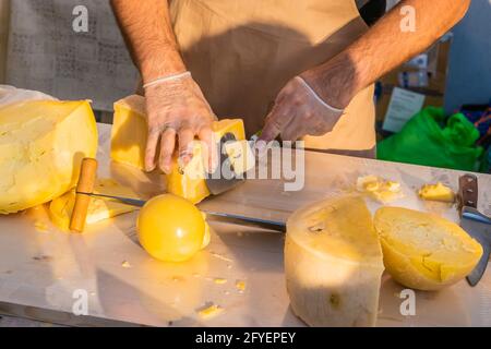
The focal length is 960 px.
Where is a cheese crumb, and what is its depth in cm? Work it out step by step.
Pixel: (379, 189)
Edge pixels: (357, 182), (403, 195)
Apparent span = sqrt((403 - 357)^2 + (195 - 182)^2) = 48 px
Real span: about 8.3 cm
Depth = focal length * real span / apparent span = 960 * 8.3 / 48 = 166.0 cm
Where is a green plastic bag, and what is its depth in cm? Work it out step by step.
Pixel: (434, 142)
Edge pixels: (379, 143), (481, 147)
Apparent span = sqrt((481 - 379)^2 + (147 - 143)^2) = 102 px
Real span: about 28.9 cm
Depth = focal length * real span / apparent span = 960 * 28.9 / 102 = 272.0 cm
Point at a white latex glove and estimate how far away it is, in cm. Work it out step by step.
Pixel: (177, 122)
Edge pixels: (168, 172), (182, 76)
Apparent span = sqrt((182 - 168)^2 + (172 - 76)^2) = 97 px
Real span: about 16.5 cm
Depth = focal length * real span / apparent span = 960 * 16.5 / 97 = 163.3 cm
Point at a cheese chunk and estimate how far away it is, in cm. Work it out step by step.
Pixel: (136, 144)
Edge pixels: (112, 125), (204, 167)
Apparent span = sqrt((204 - 112)^2 + (167 - 125)^2) = 101 px
Real span: about 17.7 cm
Depth = focal length * real span / apparent span = 960 * 17.7 / 101 = 168.2 cm
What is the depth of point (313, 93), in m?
1.676
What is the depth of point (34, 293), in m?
1.352
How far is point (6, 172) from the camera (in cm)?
149.5
